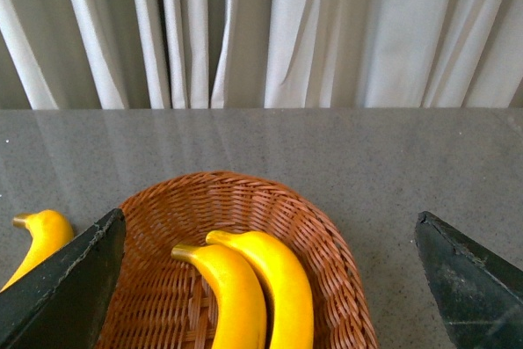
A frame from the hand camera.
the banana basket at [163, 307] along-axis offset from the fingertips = 12.3 centimeters
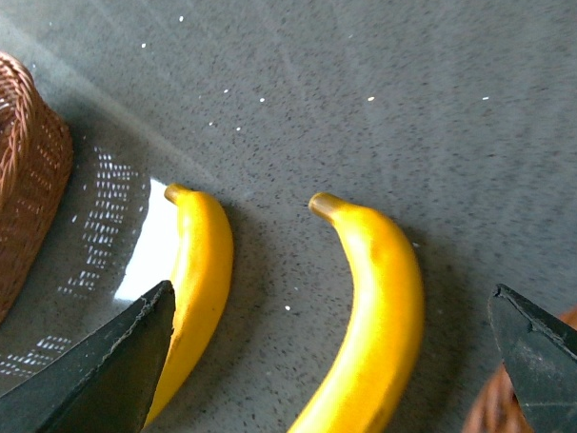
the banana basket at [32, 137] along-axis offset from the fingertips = 23.1 centimeters
